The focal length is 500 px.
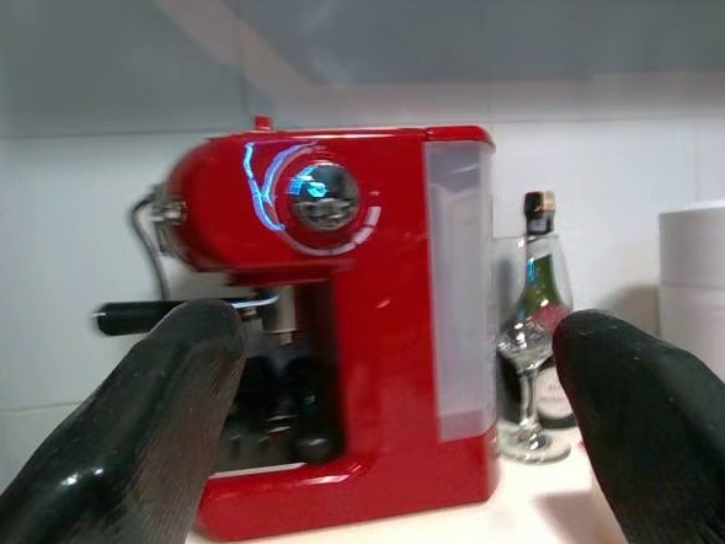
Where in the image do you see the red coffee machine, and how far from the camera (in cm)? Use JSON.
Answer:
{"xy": [334, 318], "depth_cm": 35.3}

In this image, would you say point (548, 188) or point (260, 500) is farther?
point (548, 188)

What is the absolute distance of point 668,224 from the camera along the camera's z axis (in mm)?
467

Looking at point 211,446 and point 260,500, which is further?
point 260,500

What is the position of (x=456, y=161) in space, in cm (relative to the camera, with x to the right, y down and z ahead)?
(6.5, -7.7, 35.2)

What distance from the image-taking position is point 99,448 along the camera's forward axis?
2.22 inches

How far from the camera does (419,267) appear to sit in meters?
0.35

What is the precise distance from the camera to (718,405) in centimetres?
6.3

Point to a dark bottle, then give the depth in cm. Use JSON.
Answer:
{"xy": [537, 305], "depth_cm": 49.1}

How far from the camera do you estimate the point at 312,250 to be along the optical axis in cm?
33.4

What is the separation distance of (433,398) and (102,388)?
0.31 meters

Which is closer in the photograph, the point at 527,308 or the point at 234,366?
the point at 234,366

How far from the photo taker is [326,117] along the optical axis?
1.802 feet

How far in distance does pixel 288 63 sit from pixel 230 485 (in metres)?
0.42

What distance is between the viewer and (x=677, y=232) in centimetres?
45.7

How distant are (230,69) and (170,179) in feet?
0.78

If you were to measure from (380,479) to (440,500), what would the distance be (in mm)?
48

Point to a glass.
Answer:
(527, 355)

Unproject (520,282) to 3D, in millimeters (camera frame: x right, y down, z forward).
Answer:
(163, 11, 520)

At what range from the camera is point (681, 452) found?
6.3 centimetres
